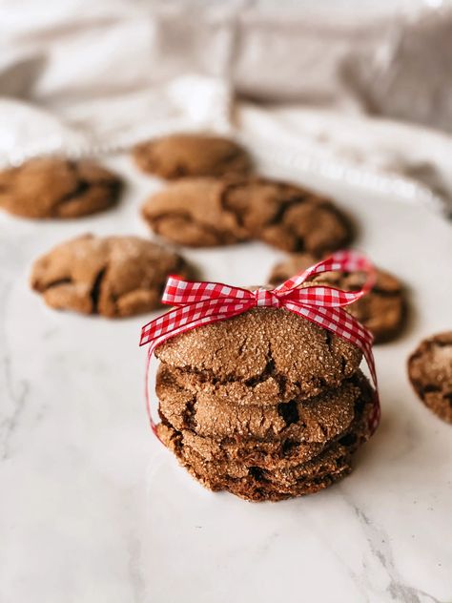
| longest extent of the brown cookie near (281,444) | 2.9 inches |
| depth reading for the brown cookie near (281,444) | 14.5 inches |
